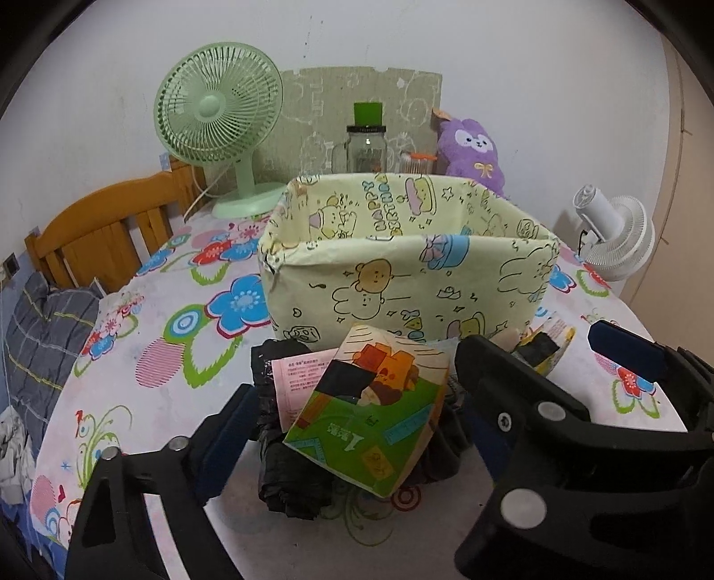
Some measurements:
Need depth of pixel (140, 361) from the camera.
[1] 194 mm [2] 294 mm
[1]
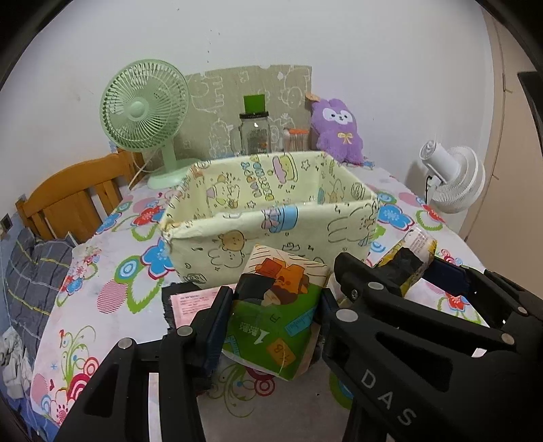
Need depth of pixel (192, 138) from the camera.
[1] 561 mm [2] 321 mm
[1]
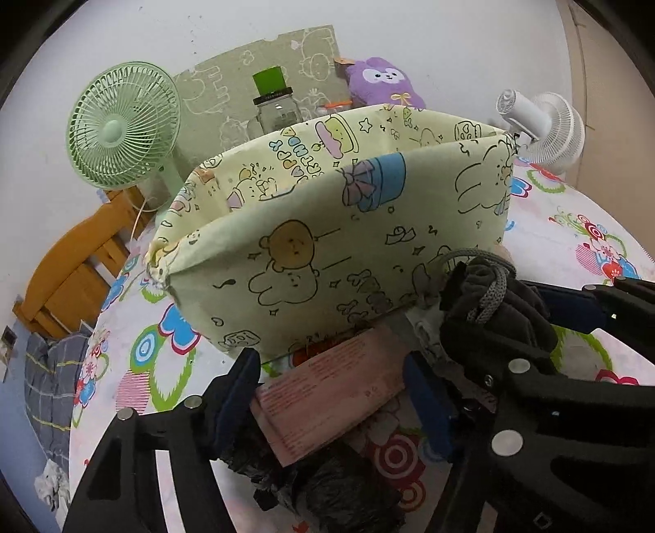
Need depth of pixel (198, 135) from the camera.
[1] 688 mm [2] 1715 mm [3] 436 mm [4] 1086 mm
[3]
